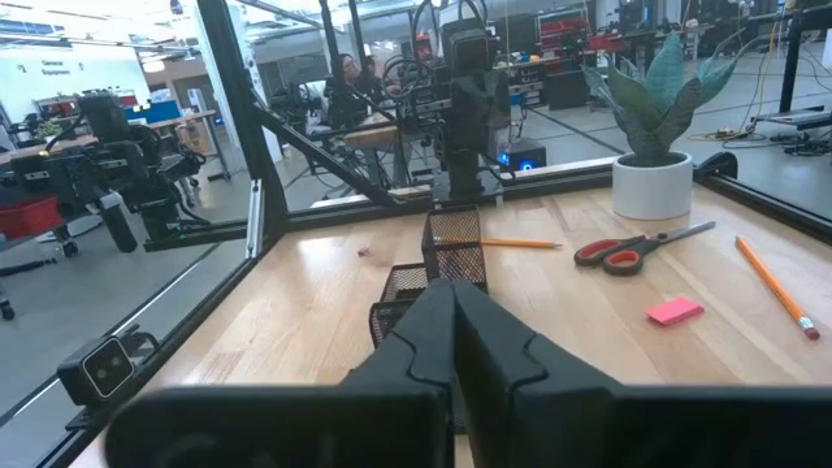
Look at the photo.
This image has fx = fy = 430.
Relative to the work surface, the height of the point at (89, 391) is 3.1 cm.
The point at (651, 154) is 7.8 cm above the work surface.
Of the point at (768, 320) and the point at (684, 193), the point at (684, 193) is higher.
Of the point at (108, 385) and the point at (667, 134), the point at (667, 134) is higher.
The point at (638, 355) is 0.0 cm above the work surface.
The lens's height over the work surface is 25.0 cm.
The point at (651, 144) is 9.3 cm above the work surface.
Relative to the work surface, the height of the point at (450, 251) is 9.3 cm.
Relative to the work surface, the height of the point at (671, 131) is 10.8 cm.
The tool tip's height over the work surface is 19.0 cm.
